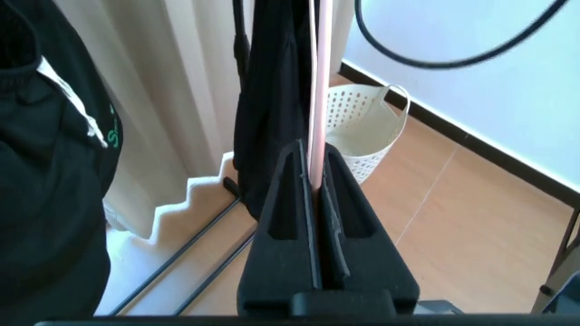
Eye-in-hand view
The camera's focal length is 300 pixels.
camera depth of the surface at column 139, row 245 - 117.5 cm
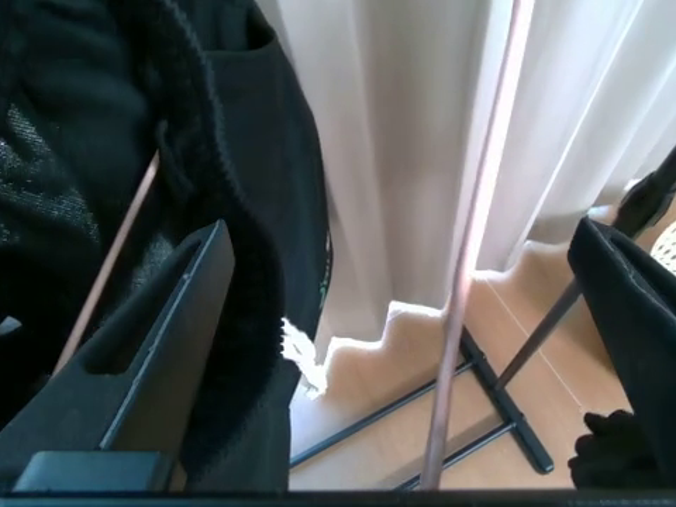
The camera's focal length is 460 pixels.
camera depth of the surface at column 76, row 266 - 19.8 cm
